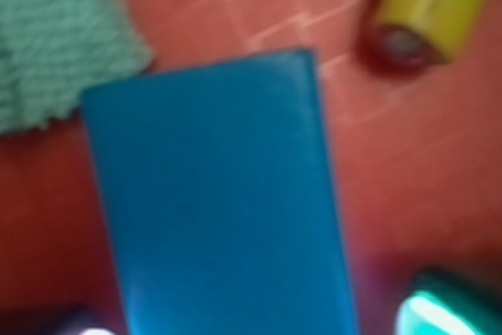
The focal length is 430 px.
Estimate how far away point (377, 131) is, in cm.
7.0
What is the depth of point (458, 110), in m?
0.070
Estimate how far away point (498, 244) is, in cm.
7.2
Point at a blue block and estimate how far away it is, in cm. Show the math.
Pixel: (229, 264)
Edges: (124, 301), (347, 264)
Apparent span = √((347 - 124)² + (301 - 264)²) = 226 px
Actual span ≈ 2.7 cm
Depth = focal length × actual span / apparent span = 430 × 2.7 / 226 = 5.1 cm
